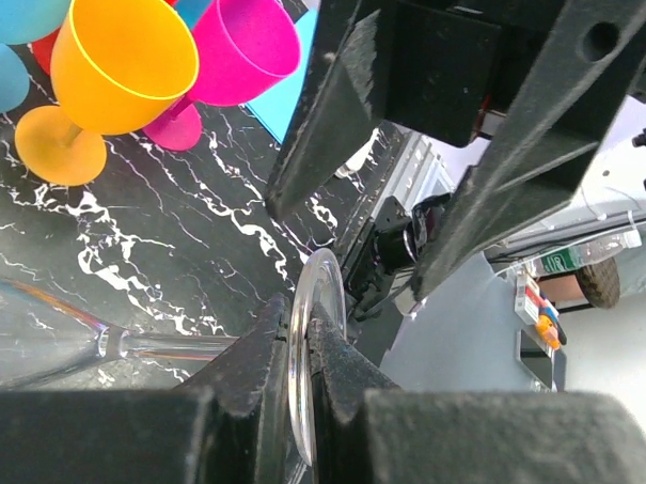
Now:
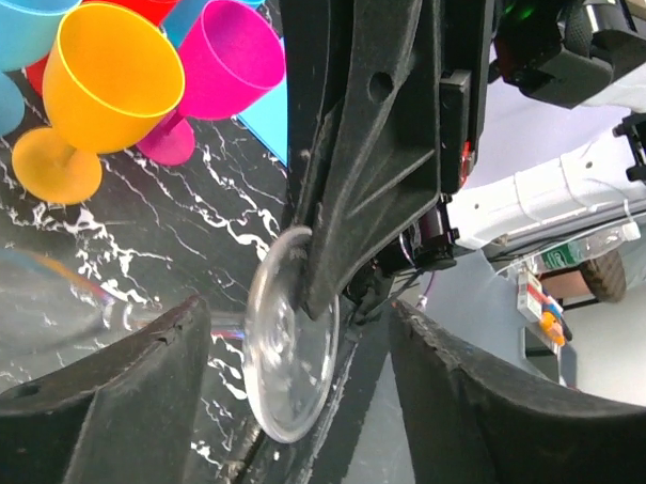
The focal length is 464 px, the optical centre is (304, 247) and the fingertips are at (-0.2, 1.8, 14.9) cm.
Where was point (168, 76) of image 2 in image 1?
[181, 58]
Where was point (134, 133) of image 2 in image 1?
[143, 115]
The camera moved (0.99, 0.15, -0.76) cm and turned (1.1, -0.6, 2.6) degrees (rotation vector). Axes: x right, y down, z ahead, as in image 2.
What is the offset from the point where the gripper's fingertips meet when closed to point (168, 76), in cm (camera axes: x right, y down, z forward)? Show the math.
Same point in image 1: (181, 58)
Lens distortion: small
Without the rotation = (181, 58) rotated by (-1.1, 0.6, -2.6) degrees = (179, 74)
Shift in x = 179 - 168 = 11 px
Pixels from centre = 179 - 304 = -125 px
Depth = (focal length * move right - pixels from centre * move ahead) / shift = (464 * 0.99 - (-125) * (-0.76)) / 11 = (459.36 - 95) / 11 = 364.36 / 11 = 33.1 cm
Right of the camera = (x - centre x) * depth / focal length = (168 - 304) * 33.1 / 464 = -9.7 cm
Down from the camera = (y - centre y) * depth / focal length = (76 - 247) * 33.1 / 464 = -12.2 cm
Offset = (right, down, depth) - fingertips = (-9.7, -12.2, 33.1) - (-0.2, 1.8, 14.9) = (-9.5, -14.0, 18.2) cm
Between the fingers? no
